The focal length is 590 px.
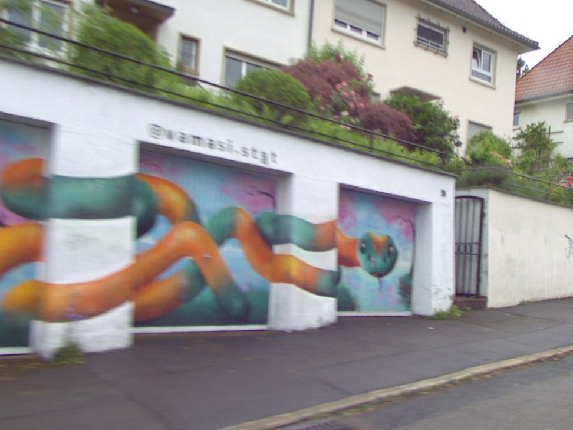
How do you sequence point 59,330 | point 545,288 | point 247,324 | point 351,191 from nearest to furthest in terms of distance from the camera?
point 59,330
point 247,324
point 351,191
point 545,288

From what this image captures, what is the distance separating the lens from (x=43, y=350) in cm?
614

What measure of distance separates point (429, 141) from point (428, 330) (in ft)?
18.0

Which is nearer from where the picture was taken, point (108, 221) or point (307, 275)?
point (108, 221)

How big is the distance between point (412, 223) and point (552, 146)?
21012mm

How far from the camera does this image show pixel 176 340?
22.4 feet

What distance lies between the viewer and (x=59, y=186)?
6173mm

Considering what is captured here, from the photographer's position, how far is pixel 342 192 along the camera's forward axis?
9.31 metres

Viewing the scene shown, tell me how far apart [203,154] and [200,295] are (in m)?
1.75

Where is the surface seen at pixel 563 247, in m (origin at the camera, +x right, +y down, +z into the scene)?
(6.54, 0.74, 13.58)

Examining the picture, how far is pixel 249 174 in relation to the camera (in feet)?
26.9

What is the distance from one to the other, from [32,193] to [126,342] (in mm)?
1832

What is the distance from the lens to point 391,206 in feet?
33.1

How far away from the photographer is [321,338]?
764cm

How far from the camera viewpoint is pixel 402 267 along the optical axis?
10.3 meters

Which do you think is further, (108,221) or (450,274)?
(450,274)

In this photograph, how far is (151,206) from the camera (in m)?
7.20

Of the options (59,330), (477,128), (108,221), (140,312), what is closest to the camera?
(59,330)

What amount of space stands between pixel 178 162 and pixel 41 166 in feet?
5.48

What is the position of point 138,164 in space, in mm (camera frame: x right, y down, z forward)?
(-1779, -577, 7136)

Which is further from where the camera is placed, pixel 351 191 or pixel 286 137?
pixel 351 191

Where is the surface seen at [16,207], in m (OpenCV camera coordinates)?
(-2.83, -0.07, 6.23)

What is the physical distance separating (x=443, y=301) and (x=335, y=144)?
3551 mm
